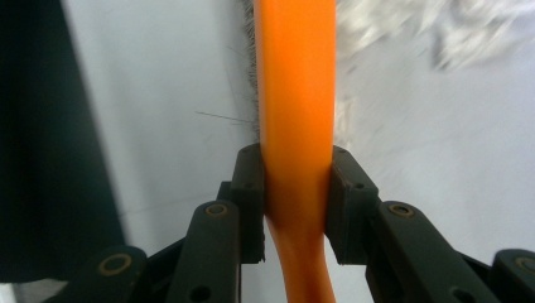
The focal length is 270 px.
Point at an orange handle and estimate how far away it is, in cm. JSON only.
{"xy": [294, 22], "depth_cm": 7.6}
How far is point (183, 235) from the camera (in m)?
0.163
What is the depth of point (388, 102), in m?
0.153
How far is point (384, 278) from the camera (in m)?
0.067
